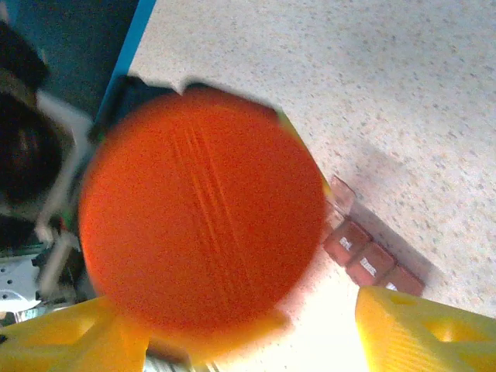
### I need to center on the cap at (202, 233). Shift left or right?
left

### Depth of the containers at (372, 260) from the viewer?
27 cm

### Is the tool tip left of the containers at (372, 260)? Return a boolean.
true

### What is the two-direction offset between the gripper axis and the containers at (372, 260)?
right by 11 cm, then down by 10 cm

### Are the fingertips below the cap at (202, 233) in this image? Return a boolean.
true

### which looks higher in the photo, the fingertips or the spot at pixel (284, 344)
the fingertips

